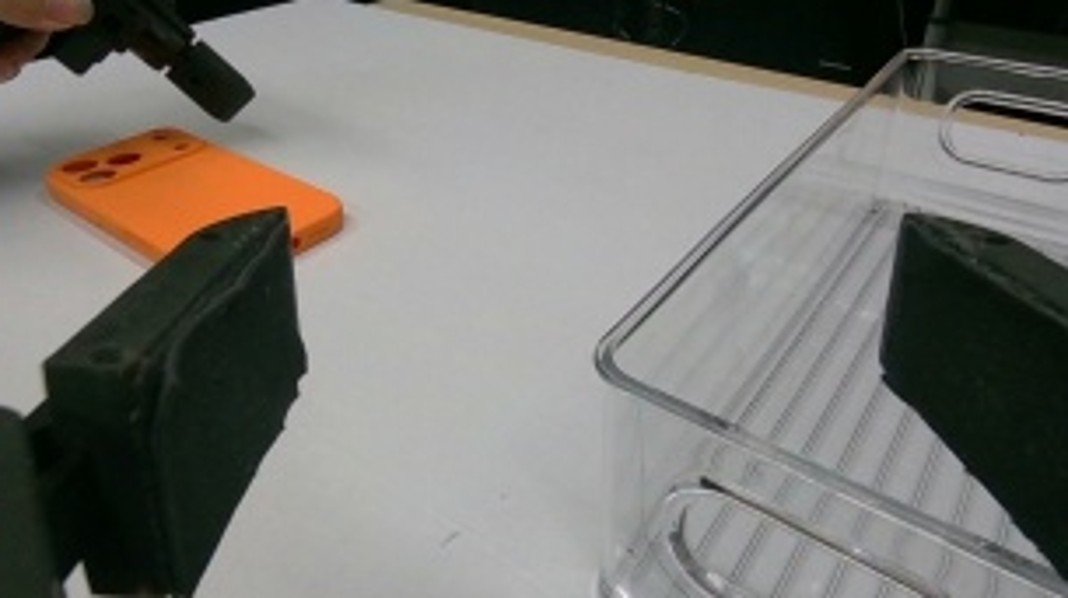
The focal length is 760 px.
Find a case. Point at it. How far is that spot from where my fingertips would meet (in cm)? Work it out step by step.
Where the fingertips would meet: at (583, 245), depth: about 11.2 cm
Case: at (194, 187), depth: about 35.7 cm
Forward = object depth - fingertip depth = 35.7 - 11.2 = 24.5 cm
Right of the fingertips: about -16.4 cm
Down from the fingertips: about -1.3 cm
Straight-line distance = sqrt(forward^2 + right^2 + down^2) = sqrt(24.5^2 + (-16.4)^2 + (-1.3)^2) = 29.5 cm
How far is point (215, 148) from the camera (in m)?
0.394
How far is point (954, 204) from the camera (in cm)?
34.4
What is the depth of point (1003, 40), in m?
1.525
